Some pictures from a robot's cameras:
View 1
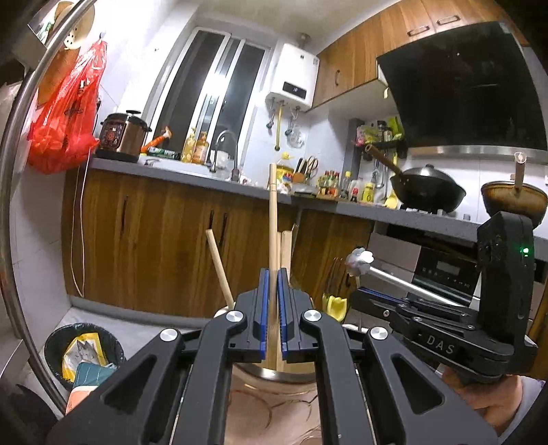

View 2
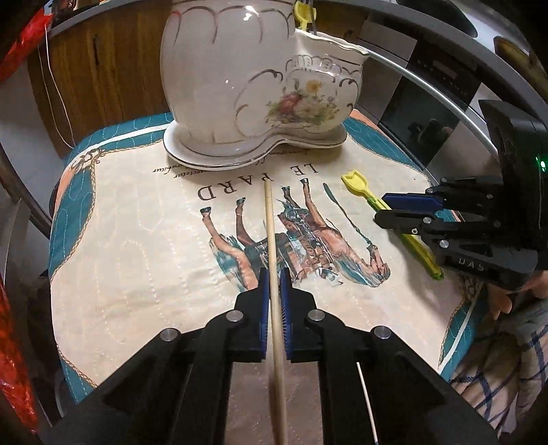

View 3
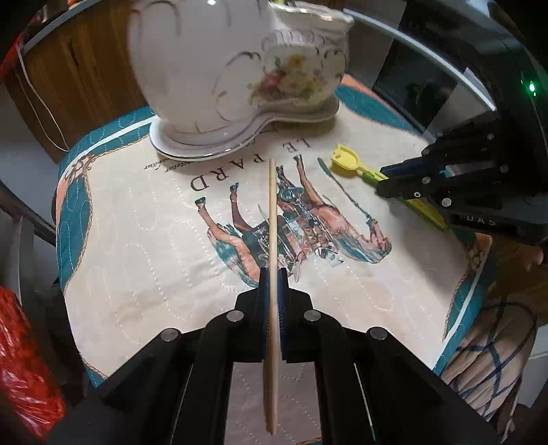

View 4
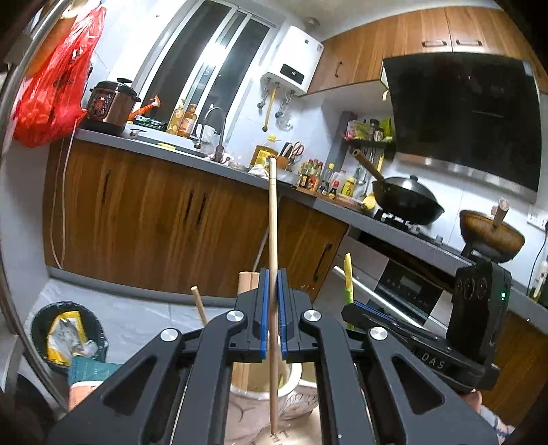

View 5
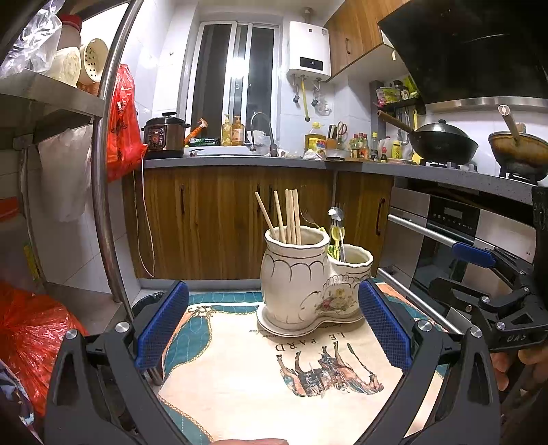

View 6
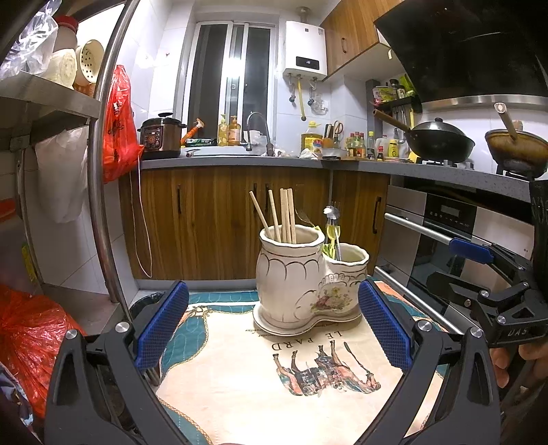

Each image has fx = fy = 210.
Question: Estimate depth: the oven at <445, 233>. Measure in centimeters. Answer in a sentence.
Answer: The oven at <445, 233> lies at roughly 45 centimeters from the camera.

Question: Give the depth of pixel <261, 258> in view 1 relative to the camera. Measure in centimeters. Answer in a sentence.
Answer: From the lens, pixel <261, 258> in view 1 is about 104 centimeters away.

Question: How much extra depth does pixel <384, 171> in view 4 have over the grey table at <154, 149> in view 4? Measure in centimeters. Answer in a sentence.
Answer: The front-to-back separation from the grey table at <154, 149> in view 4 back to pixel <384, 171> in view 4 is 43 centimeters.

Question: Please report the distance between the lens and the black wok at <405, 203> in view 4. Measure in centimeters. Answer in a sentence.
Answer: The camera is separated from the black wok at <405, 203> in view 4 by 70 centimeters.

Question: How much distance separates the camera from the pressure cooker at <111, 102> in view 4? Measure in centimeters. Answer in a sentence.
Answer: From the lens, the pressure cooker at <111, 102> in view 4 is about 64 centimeters away.

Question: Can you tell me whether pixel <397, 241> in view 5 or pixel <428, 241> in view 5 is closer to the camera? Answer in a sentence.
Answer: In the depth comparison of pixel <397, 241> in view 5 and pixel <428, 241> in view 5, the closer one is pixel <428, 241> in view 5.

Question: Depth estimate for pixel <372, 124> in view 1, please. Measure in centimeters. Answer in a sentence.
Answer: The estimated depth of pixel <372, 124> in view 1 from the camera is 129 centimeters.

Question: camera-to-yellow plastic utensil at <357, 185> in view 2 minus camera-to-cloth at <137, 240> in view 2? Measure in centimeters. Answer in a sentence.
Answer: Compared with the cloth at <137, 240> in view 2, the yellow plastic utensil at <357, 185> in view 2 is farther from the lens by 6 centimeters.

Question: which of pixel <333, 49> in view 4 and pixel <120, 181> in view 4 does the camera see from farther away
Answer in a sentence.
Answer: Seen from the camera, of pixel <333, 49> in view 4 and pixel <120, 181> in view 4 the further one is pixel <333, 49> in view 4.

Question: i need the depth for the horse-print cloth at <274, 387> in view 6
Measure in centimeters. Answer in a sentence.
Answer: Seen from the camera, the horse-print cloth at <274, 387> in view 6 lies at a depth of 19 centimeters.

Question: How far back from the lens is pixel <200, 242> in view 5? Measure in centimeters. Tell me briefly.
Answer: The depth of pixel <200, 242> in view 5 is 112 centimeters.

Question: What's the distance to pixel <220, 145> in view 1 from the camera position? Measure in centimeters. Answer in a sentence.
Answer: The z-distance from the camera to pixel <220, 145> in view 1 is 148 centimeters.

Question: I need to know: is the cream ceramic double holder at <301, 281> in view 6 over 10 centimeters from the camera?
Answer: yes

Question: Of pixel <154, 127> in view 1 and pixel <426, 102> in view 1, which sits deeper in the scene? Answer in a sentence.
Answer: Comparing how far pixel <154, 127> in view 1 and pixel <426, 102> in view 1 are from the camera, the farther is pixel <154, 127> in view 1.

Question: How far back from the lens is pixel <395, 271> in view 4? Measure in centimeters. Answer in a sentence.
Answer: By my estimate, pixel <395, 271> in view 4 is 51 centimeters from the camera.

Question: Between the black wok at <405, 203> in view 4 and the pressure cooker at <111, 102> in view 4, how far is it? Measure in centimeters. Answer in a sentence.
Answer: The distance separating the pressure cooker at <111, 102> in view 4 and the black wok at <405, 203> in view 4 is roughly 135 centimeters.

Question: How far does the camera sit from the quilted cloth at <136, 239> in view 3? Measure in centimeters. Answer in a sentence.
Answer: Seen from the camera, the quilted cloth at <136, 239> in view 3 lies at a depth of 13 centimeters.

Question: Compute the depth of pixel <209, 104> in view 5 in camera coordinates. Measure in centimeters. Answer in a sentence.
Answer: The image puts pixel <209, 104> in view 5 at a depth of 153 centimeters.

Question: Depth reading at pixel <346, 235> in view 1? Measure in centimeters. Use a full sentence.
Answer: The distance between the camera and pixel <346, 235> in view 1 comes out to 75 centimeters.

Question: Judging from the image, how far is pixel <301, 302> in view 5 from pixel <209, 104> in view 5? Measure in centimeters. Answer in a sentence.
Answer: Pixel <301, 302> in view 5 and pixel <209, 104> in view 5 are 179 centimeters apart.

